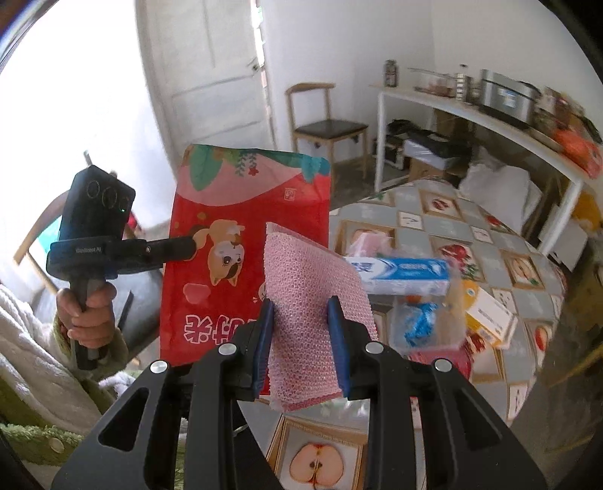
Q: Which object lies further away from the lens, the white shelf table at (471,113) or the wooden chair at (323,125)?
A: That would be the wooden chair.
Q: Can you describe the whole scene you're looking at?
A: I'm looking at an indoor room where my black gripper is in front of a pink cloth, above a table with a patterned covering and several items on it. A large red bag with a cartoon animal stands behind the cloth, and on the left a person's hand holds a black handheld device. In the background there are a pale door, a wooden chair and a white table crowded with containers and other household things.
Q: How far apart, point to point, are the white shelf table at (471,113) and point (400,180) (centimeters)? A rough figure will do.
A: It comes to 91 cm.
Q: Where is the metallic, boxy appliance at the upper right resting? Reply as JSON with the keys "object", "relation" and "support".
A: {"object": "metallic boxy appliance", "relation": "on", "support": "white table"}
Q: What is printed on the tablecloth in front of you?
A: Framed pictures of fruit on a grey, tile-like pattern
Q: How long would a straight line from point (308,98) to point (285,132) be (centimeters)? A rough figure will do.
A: Estimated: 31 cm.
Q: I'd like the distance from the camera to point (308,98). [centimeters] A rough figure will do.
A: Approximately 139 cm.
